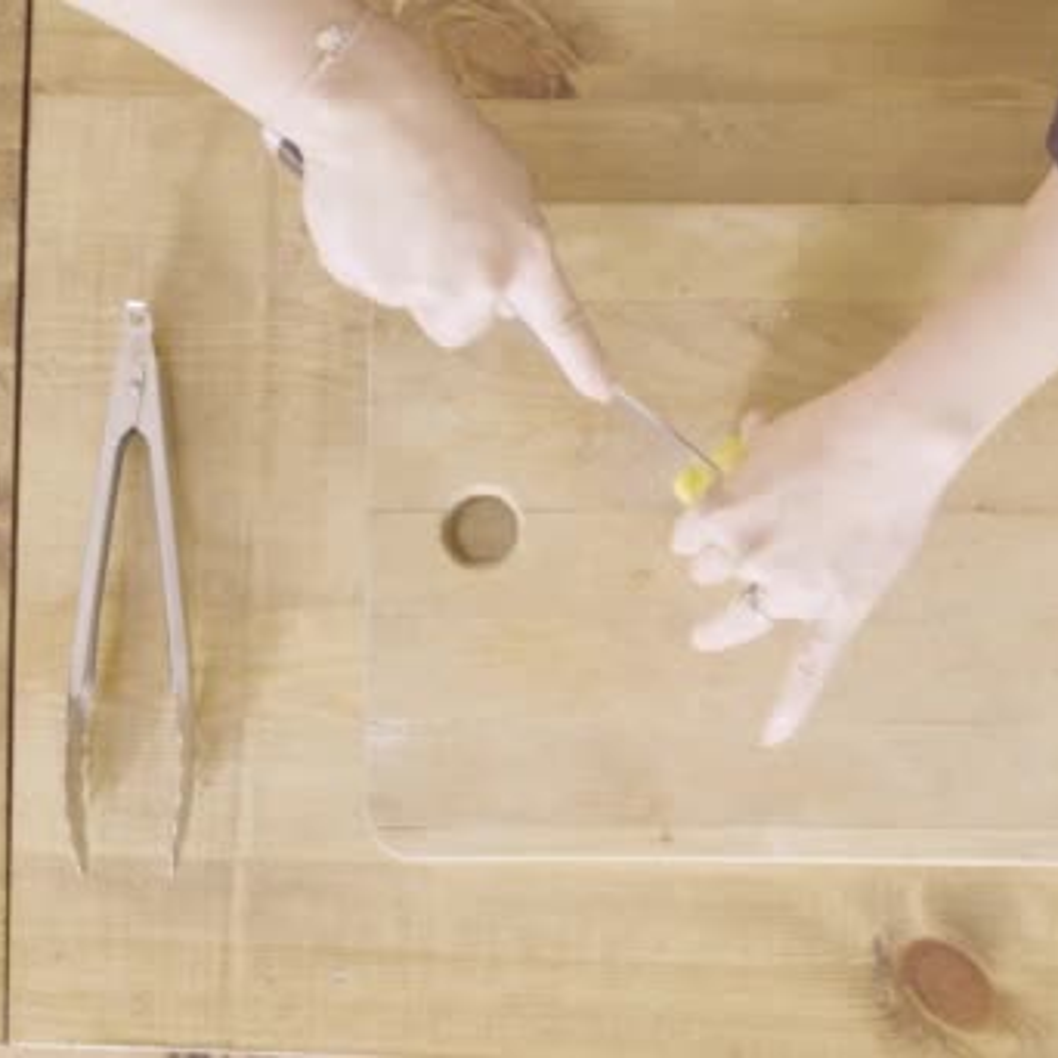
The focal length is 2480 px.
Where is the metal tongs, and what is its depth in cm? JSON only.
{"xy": [94, 573], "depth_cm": 117.2}
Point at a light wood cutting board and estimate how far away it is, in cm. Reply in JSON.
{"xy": [1019, 617], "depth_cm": 116.2}
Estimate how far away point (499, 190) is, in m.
1.079
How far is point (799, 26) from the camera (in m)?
1.215
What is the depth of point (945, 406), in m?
1.102
